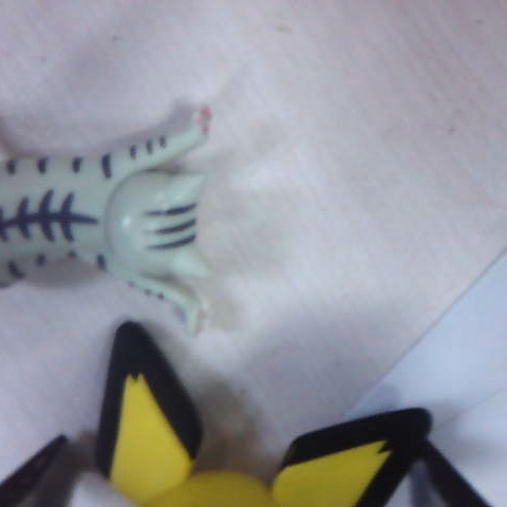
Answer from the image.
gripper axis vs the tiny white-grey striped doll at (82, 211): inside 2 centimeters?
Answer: no
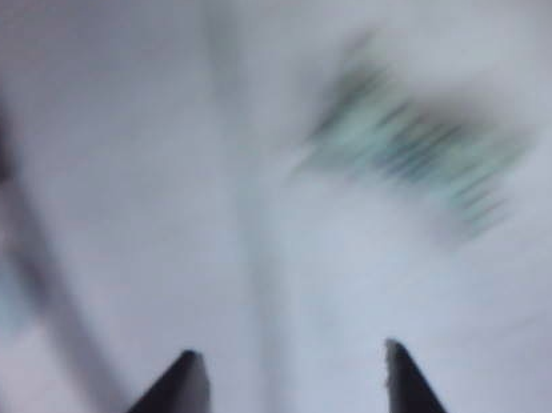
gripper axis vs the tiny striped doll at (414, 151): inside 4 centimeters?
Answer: yes
